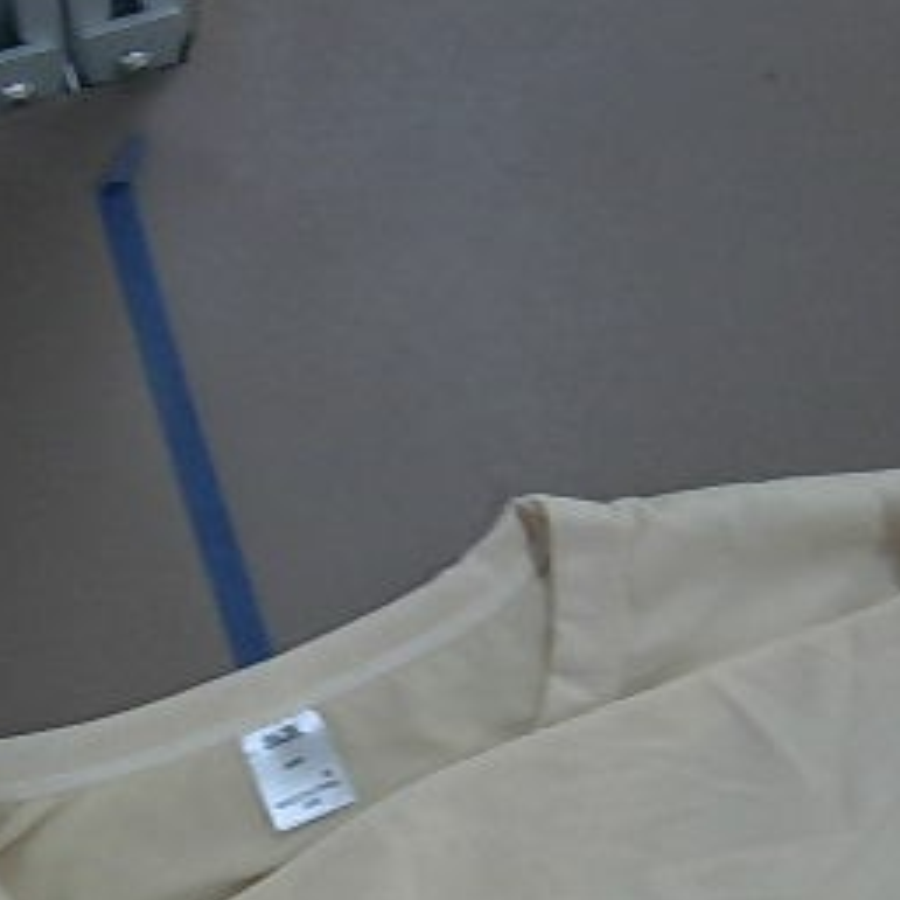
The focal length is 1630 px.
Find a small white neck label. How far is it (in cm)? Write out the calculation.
Position in the image: (302, 782)
Endpoints: (275, 722), (317, 818)
Size in the image = √((317 − 275)² + (818 − 722)²) = 105 px
Actual size ≈ 2.6 cm
Distance from the camera = focal length × actual size ÷ size in the image = 1630 × 2.6 ÷ 105 = 40.4 cm
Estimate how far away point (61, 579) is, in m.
0.409
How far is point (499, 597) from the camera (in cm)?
41.2
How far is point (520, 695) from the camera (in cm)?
40.6
